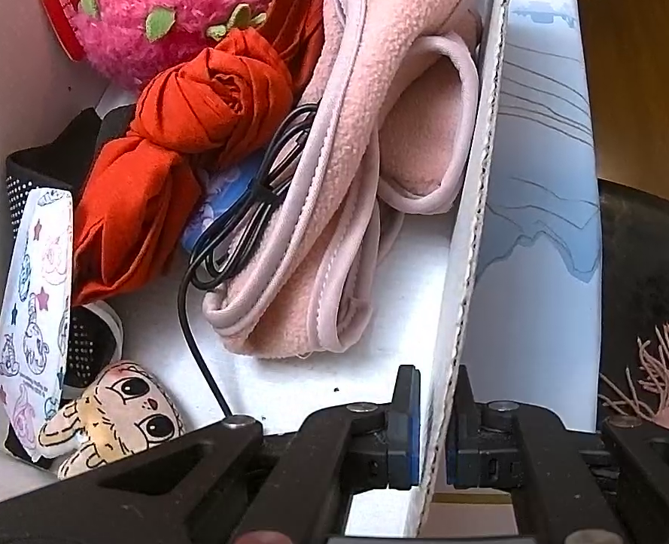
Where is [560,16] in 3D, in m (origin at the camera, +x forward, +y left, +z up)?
(0.264, -0.119, 0.141)

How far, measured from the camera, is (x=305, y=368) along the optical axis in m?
0.214

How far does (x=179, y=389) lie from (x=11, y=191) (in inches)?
4.42

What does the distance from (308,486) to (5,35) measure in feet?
0.744

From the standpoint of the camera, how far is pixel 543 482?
6.7 cm

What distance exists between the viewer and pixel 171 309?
23.2 centimetres

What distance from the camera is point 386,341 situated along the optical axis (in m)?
0.211

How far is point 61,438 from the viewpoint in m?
0.185

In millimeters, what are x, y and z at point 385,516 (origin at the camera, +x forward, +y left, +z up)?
(179, -15, -84)

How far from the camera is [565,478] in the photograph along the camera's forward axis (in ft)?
0.220

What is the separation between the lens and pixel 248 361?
21.9 centimetres

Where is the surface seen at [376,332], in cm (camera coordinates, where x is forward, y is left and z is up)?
(21.3, -1.6, -2.3)

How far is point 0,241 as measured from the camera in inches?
8.55

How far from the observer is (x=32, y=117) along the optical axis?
0.223 meters
